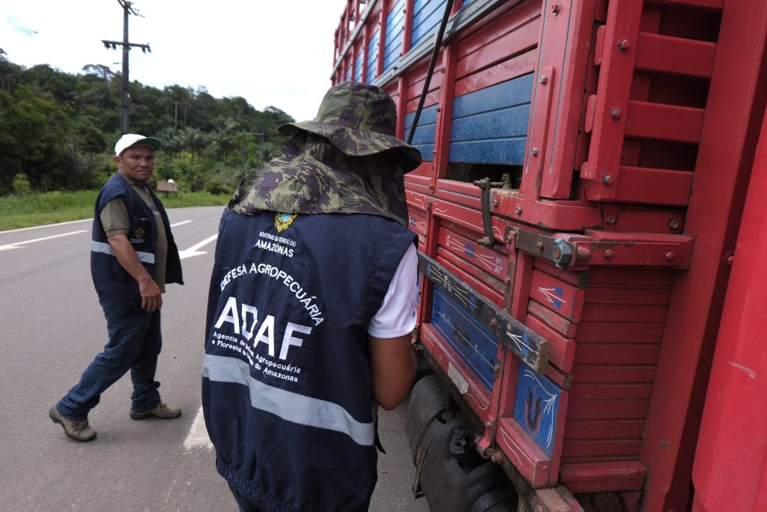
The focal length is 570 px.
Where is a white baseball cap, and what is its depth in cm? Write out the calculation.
Location: (135, 142)
Opposite edges: (114, 145), (161, 142)
Size in the image = sqrt((161 - 114)**2 + (145 - 142)**2) = 47 px
Actual size ~ 24.6 cm
Depth = focal length * actual size / size in the image = 570 * 24.6 / 47 = 298.3 cm
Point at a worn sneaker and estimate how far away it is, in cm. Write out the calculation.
Location: (157, 412)
Opposite edges: (130, 414), (180, 411)
Size in the image = sqrt((180 - 130)**2 + (414 - 411)**2) = 50 px
Actual size ~ 27.8 cm
Depth = focal length * actual size / size in the image = 570 * 27.8 / 50 = 316.9 cm
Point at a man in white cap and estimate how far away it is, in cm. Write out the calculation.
Location: (126, 290)
Opposite edges: (94, 438), (142, 136)
Size in the image = sqrt((142 - 94)**2 + (438 - 136)**2) = 306 px
Actual size ~ 154.7 cm
Depth = focal length * actual size / size in the image = 570 * 154.7 / 306 = 288.2 cm
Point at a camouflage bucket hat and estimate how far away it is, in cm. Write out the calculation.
Location: (323, 182)
Opposite edges: (240, 182), (404, 184)
Size in the image = sqrt((404 - 240)**2 + (184 - 182)**2) = 164 px
Actual size ~ 43.6 cm
Depth = focal length * actual size / size in the image = 570 * 43.6 / 164 = 151.5 cm
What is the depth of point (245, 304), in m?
1.534
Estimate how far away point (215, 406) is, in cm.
158.9
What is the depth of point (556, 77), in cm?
154.8
